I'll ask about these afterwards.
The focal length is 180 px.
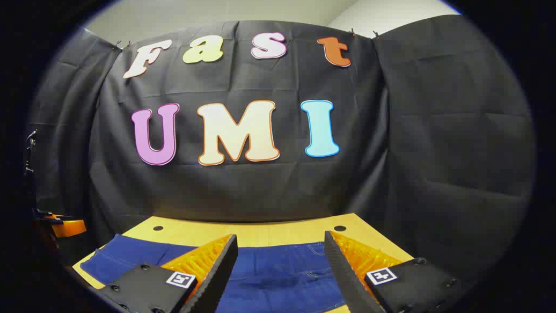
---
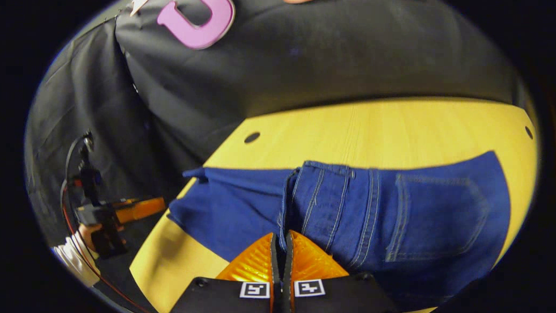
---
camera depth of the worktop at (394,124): 28 centimeters.
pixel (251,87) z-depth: 50 centimeters.
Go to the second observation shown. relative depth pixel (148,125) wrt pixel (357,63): 44 centimeters.
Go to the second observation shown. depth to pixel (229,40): 37 centimeters.
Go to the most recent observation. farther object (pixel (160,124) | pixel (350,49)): Pixel (160,124).
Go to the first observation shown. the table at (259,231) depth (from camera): 63 centimeters.
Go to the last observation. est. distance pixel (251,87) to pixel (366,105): 34 centimeters.
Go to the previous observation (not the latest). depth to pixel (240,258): 44 centimeters.
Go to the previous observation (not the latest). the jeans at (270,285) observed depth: 32 centimeters.
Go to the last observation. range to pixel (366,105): 37 centimeters.
